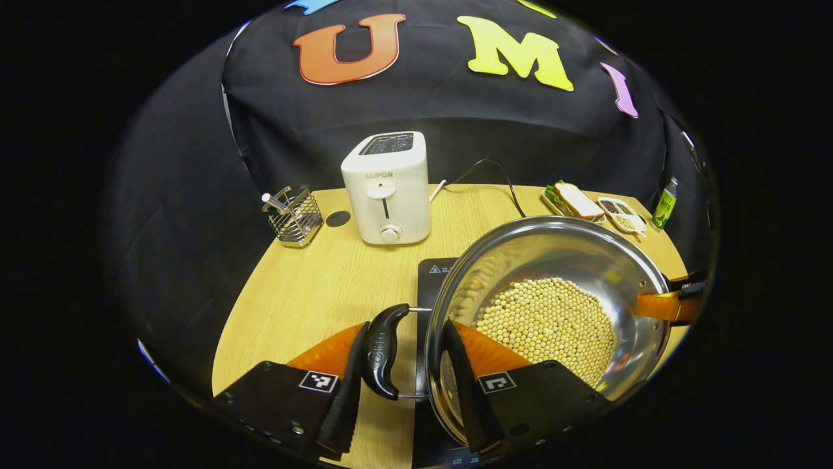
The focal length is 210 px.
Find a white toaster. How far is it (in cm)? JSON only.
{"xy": [386, 163], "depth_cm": 23.6}
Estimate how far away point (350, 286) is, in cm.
27.5
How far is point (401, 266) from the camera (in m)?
0.304
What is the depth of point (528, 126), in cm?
42.6
